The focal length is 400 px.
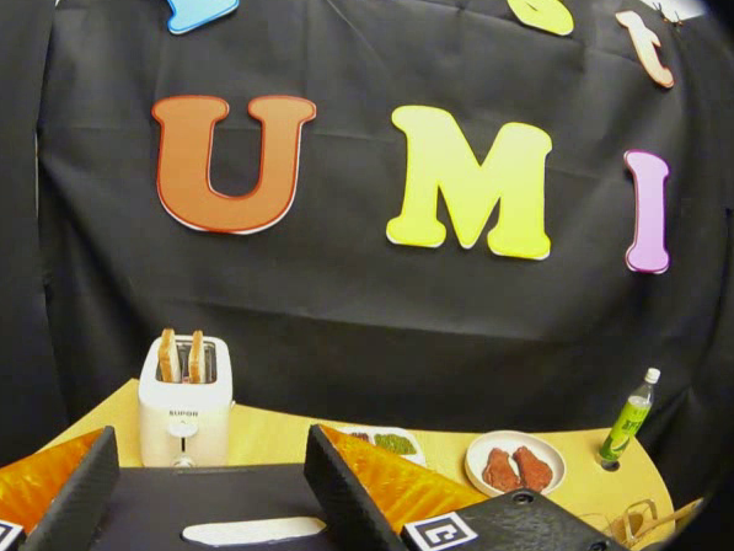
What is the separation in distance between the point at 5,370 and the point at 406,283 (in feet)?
2.728

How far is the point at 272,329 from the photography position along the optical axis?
0.685 metres

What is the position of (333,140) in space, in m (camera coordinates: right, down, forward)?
(-0.045, -0.264, 0.649)

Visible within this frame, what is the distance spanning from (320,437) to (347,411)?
64.5cm

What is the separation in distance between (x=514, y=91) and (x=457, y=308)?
1.610 feet

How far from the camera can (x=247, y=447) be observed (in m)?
0.561

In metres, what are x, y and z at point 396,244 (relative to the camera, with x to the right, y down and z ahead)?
(0.054, -0.062, 0.696)

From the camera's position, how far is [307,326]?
69.3 centimetres

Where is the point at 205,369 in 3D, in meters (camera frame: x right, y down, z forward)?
(-0.218, 0.153, 0.500)

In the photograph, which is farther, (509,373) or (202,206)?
(509,373)

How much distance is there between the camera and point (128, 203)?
61.0 centimetres

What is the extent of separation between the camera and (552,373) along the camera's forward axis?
0.786 m

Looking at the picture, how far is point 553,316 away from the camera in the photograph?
2.519 ft

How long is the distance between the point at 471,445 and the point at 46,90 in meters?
1.140

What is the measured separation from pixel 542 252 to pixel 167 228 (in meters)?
0.719

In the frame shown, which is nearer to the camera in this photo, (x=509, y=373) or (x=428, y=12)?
(x=428, y=12)

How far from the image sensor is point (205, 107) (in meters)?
0.606

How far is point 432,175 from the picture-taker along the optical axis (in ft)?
2.237

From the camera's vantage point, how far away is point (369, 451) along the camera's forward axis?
0.428 ft

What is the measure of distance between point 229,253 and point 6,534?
649 mm
